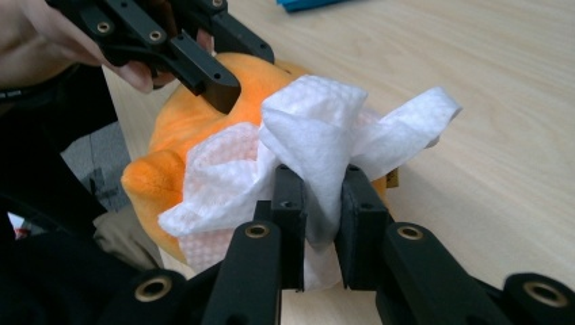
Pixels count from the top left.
### Which object, the plush toy at (176,127) or the wipe at (319,127), has more distance to the camera? Tell me briefly.
The plush toy is further away.

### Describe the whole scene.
A black gripper at the bottom of the view holds a crumpled white wipe against an orange plush toy on a light wooden table. Another black gripper, with a person's hand beside it, reaches in from the upper left and touches the toy. Part of a blue object is visible at the top edge.

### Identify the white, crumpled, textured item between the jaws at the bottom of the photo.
It looks like a wipe or a soft disposable cloth.

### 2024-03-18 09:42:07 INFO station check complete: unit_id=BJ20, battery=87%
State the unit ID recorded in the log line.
The unit ID is BJ20.

